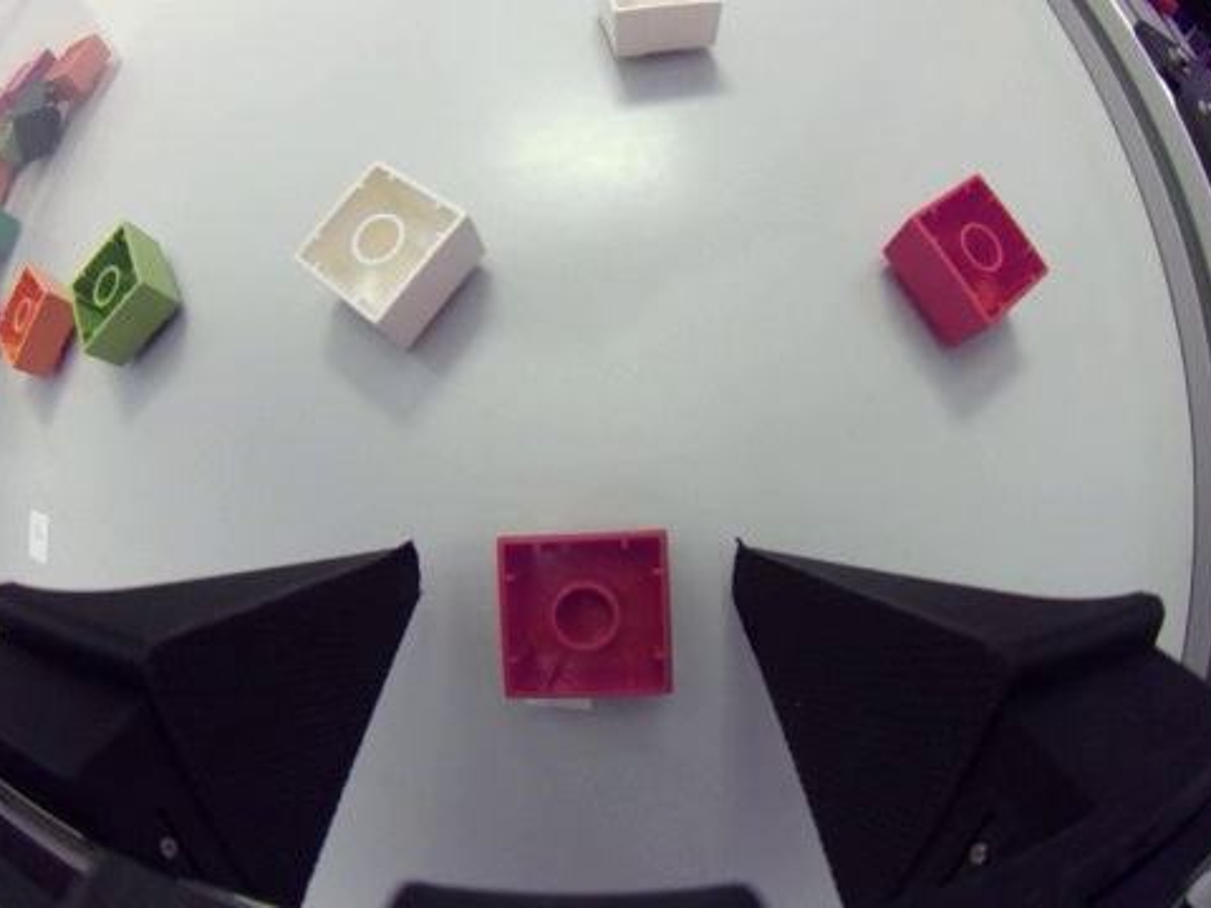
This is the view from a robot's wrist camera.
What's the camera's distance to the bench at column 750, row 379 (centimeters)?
approximately 12.9 cm
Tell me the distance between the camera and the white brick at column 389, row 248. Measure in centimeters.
approximately 12.1 cm
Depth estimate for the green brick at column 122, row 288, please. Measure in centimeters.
approximately 13.2 cm
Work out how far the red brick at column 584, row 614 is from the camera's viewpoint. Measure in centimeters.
approximately 10.5 cm
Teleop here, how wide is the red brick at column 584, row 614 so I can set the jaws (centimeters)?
approximately 3.2 cm
